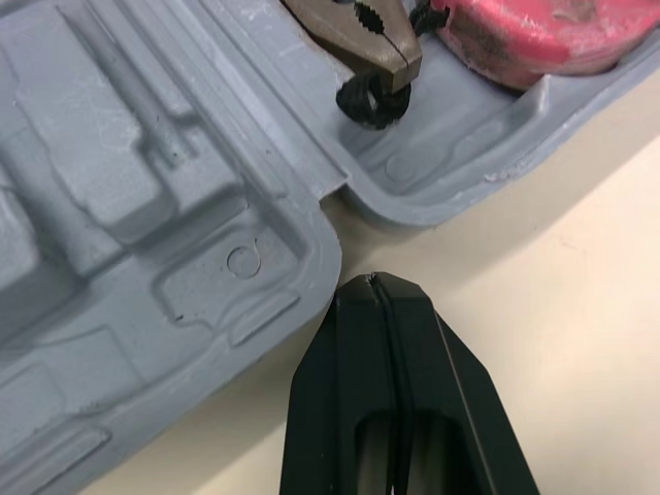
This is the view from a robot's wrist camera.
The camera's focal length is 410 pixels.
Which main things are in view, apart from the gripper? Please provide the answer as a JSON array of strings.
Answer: ["open grey plastic case", "metal pliers jaws", "black ring-like item", "worn pinkish-red object", "pale surface"]
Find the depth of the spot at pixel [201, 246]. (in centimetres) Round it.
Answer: 10 centimeters
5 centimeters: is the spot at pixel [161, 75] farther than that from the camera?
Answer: Yes
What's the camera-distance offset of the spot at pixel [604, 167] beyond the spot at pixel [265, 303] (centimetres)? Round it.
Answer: 4 centimeters
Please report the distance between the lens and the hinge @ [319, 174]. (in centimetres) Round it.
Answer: 9 centimeters
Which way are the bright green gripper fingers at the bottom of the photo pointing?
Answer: Upwards, but they are black, not green.
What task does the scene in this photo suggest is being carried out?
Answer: Apparently handling an open tool case
